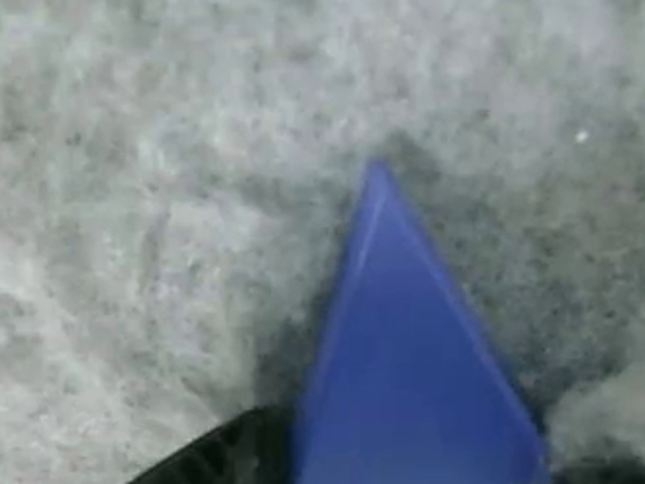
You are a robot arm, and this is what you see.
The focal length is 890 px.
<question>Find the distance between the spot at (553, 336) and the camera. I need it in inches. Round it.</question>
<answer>4 in.</answer>
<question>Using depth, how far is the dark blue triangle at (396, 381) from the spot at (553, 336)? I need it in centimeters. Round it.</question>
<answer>2 cm.</answer>
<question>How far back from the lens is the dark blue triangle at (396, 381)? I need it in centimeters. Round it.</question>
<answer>11 cm.</answer>
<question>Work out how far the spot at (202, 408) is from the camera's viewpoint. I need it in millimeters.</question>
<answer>118 mm.</answer>
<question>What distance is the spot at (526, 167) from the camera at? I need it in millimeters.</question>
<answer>104 mm.</answer>
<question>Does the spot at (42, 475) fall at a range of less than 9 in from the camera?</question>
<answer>Yes.</answer>
